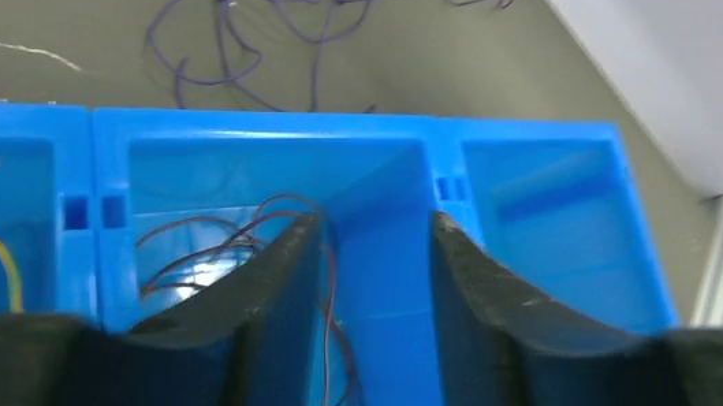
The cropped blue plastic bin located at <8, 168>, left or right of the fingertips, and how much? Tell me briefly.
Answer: My estimate is 12.6 centimetres to the left.
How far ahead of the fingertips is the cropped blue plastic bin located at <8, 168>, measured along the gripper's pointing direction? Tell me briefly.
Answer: About 3.2 centimetres.
